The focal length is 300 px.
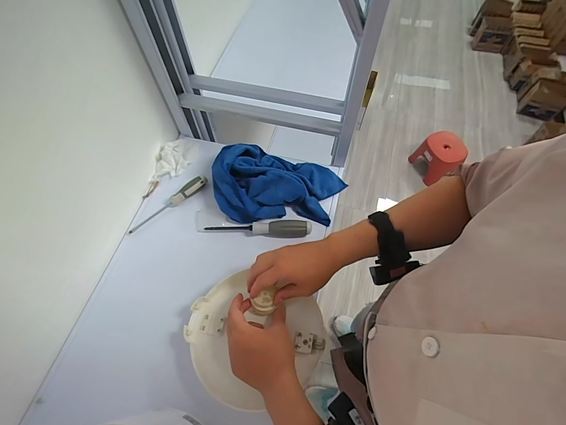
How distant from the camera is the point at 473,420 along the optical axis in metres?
0.194

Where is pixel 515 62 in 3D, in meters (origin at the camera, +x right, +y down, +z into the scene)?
(1.665, -1.072, 2.123)

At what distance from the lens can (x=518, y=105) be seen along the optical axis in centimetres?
206.0

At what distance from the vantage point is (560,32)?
1984 mm

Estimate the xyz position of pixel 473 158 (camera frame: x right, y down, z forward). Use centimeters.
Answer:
(132.6, -37.4, 207.1)

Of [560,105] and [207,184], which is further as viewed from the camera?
[560,105]

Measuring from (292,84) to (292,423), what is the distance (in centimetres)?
82.0

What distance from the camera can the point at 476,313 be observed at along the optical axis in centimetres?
23.2

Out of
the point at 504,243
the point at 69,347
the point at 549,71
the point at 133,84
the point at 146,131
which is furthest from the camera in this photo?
the point at 549,71

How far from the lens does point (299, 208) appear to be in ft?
2.037

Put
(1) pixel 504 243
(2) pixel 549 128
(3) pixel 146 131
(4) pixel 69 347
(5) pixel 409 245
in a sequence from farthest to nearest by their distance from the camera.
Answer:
1. (2) pixel 549 128
2. (3) pixel 146 131
3. (4) pixel 69 347
4. (5) pixel 409 245
5. (1) pixel 504 243

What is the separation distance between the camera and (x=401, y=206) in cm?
45.5

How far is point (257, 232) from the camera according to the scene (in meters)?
0.593

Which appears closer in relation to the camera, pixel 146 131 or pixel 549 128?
pixel 146 131

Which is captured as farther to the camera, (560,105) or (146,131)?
(560,105)

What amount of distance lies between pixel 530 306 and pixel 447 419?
10.1cm

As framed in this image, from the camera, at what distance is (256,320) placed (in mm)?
498

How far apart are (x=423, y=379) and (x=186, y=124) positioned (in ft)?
2.236

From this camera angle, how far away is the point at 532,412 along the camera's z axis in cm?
16.4

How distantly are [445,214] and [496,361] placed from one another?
0.864ft

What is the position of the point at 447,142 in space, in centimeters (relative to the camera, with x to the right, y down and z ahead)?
(95.5, -40.3, 171.9)

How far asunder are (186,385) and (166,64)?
59.0 cm

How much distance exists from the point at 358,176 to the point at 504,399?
166.9 cm
